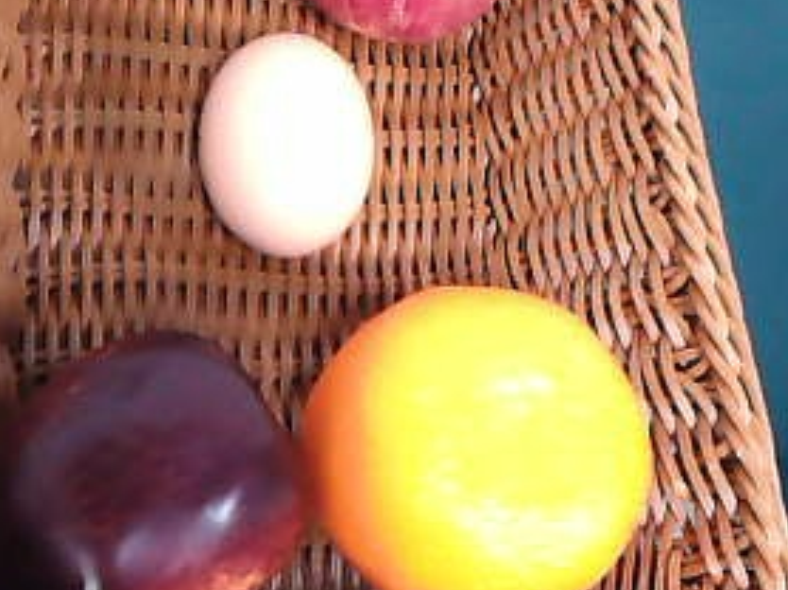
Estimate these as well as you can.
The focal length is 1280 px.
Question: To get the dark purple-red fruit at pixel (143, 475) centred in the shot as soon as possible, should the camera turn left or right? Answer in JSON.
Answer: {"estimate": "left"}

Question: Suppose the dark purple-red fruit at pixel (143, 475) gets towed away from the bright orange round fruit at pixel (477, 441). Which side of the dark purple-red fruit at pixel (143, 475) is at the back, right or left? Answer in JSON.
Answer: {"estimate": "right"}

